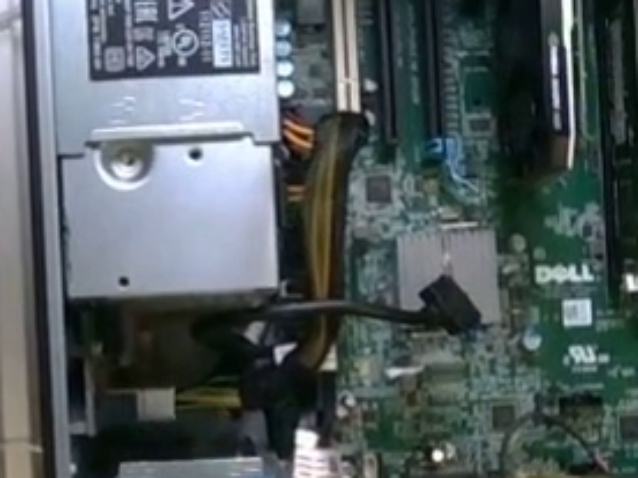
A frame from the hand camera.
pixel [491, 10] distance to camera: 17.4 inches
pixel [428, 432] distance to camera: 16.5 inches
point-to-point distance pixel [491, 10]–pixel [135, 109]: 8.9 inches
